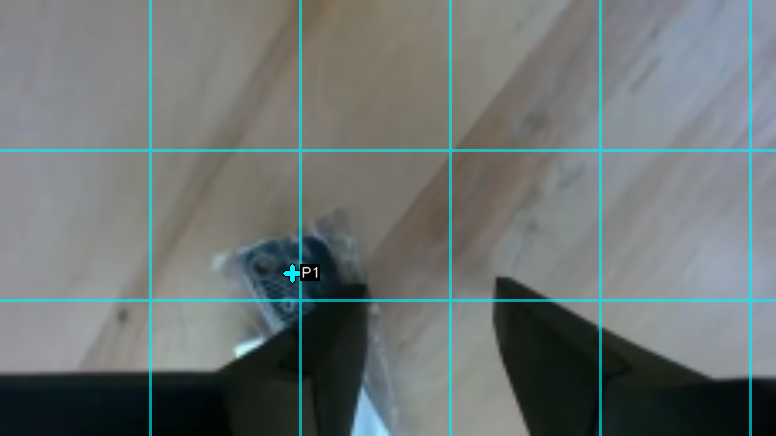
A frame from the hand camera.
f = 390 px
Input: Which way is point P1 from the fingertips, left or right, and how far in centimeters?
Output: 3.5 left
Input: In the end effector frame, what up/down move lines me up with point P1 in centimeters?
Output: 0.9 up
